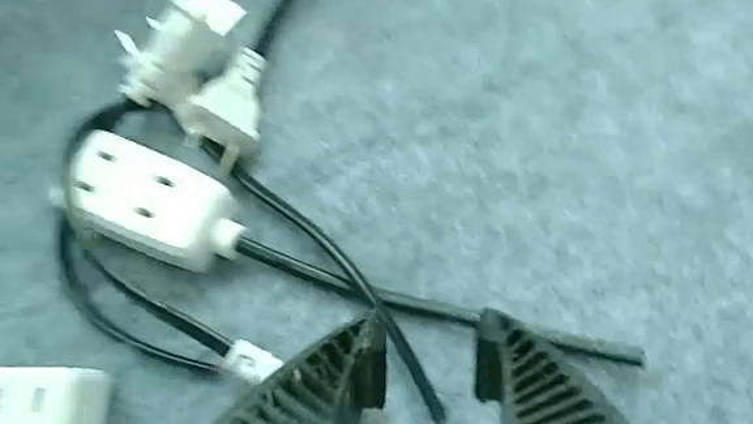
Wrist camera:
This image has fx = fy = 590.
Query: What's the white plug at (144, 198)'s width?
Result: Around 3.0cm, I'd say.
Query: Can you tell how far the white plug at (144, 198) is from the camera?
Result: About 18.3cm from the camera.
Query: Longest side of the white plug at (144, 198) — how long?
Result: My estimate is 5.7cm.
